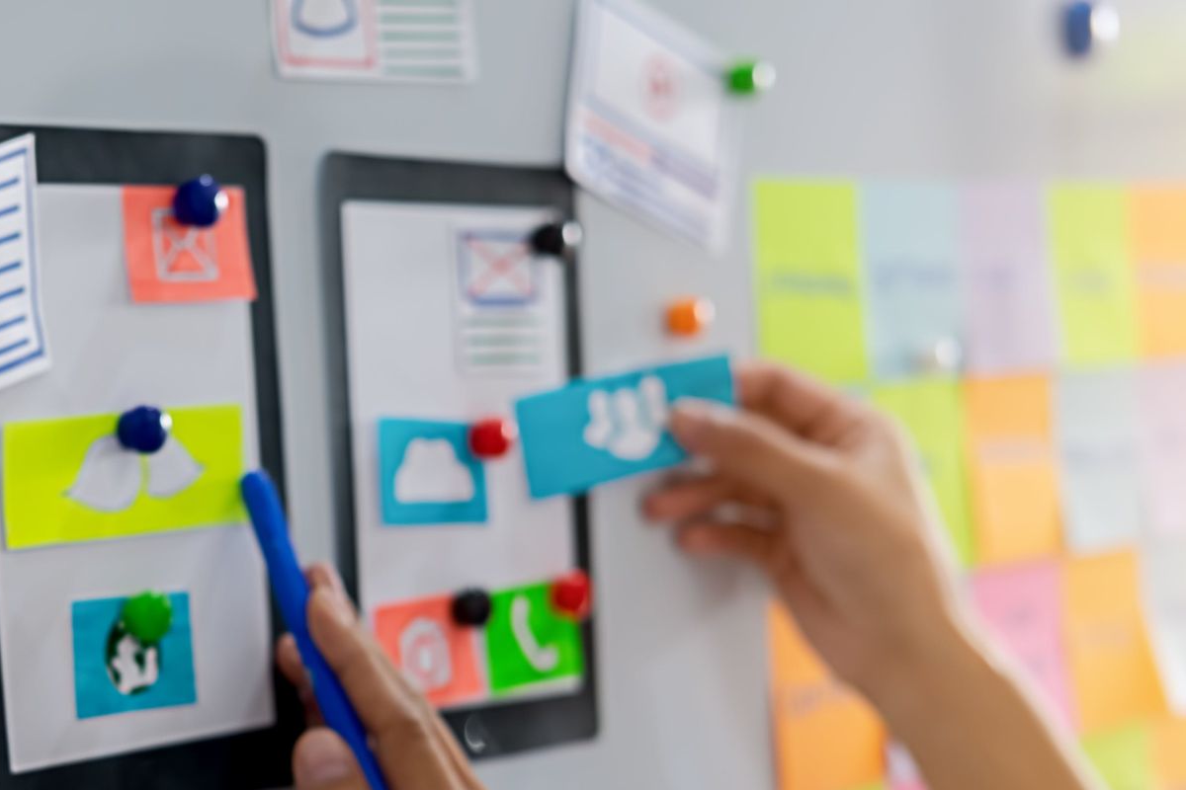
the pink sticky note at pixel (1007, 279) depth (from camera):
79.3 cm
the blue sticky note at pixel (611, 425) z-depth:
67.3 cm
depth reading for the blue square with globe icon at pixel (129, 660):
57.9 cm
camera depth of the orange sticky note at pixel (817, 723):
73.8 cm
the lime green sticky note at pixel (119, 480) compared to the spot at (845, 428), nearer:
The lime green sticky note at pixel (119, 480)
